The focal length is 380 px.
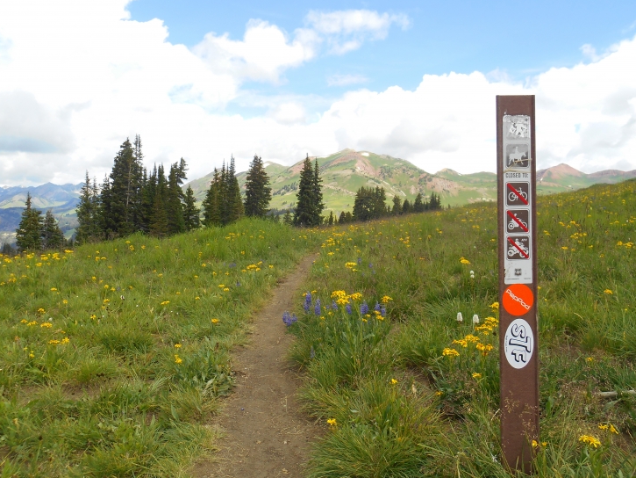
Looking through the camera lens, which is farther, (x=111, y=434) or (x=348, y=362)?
(x=348, y=362)

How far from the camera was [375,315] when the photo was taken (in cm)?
480

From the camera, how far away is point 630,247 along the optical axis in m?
6.36

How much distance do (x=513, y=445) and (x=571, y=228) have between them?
746cm

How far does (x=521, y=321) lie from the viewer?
2.32m

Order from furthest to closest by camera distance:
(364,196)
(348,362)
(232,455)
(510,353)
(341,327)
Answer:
(364,196)
(341,327)
(348,362)
(232,455)
(510,353)

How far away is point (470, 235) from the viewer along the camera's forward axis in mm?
9664

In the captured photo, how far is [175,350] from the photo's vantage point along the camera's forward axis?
4.70 m

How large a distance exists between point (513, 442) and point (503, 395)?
30 cm

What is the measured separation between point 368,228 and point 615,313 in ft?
32.9

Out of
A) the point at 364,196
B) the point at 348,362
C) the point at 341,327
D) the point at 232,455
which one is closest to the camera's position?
the point at 232,455

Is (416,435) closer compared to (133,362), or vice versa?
(416,435)

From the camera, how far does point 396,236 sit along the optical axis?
11104mm

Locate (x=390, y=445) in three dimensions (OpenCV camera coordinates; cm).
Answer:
(51, 145, 269)

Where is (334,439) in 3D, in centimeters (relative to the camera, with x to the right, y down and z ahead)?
(13, 152, 290)

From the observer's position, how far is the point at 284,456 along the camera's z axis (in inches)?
128

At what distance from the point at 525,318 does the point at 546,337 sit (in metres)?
2.30

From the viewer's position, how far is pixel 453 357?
3.55 meters

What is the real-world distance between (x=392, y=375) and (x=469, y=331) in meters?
1.10

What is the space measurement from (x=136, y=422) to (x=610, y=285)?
19.4ft

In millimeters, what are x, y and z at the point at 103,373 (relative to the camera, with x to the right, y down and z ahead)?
(-2420, 1520, 4286)

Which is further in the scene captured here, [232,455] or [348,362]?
[348,362]

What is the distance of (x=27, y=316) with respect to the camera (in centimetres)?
599
